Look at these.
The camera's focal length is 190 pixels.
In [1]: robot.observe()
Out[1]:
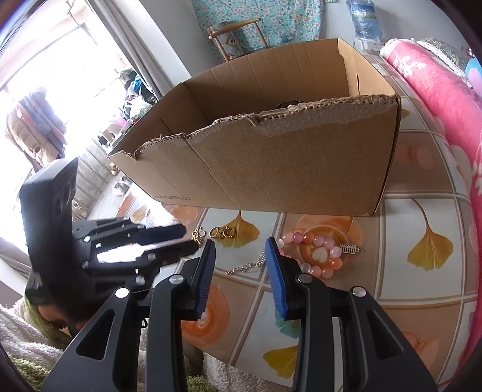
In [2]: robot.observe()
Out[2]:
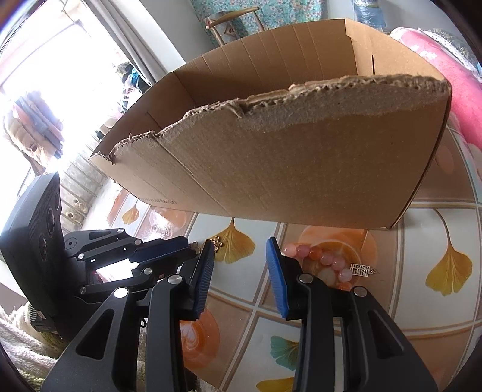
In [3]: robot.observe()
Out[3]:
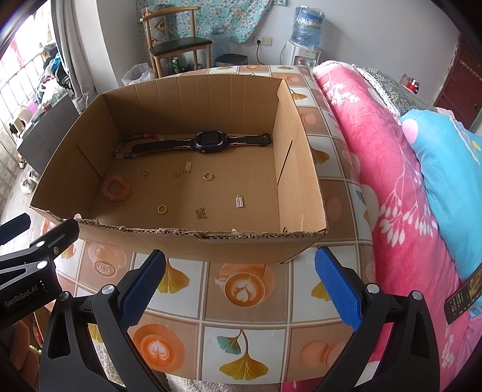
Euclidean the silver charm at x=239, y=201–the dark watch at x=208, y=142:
4 inches
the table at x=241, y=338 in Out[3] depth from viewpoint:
6 inches
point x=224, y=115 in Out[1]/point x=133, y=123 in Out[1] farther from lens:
point x=133, y=123 in Out[1]
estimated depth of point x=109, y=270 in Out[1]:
4 inches
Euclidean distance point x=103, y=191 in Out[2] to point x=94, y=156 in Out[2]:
88 inches
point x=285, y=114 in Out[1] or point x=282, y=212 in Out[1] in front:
point x=285, y=114 in Out[1]
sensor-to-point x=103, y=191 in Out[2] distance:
72 inches
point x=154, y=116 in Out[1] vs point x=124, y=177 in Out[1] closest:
point x=154, y=116 in Out[1]
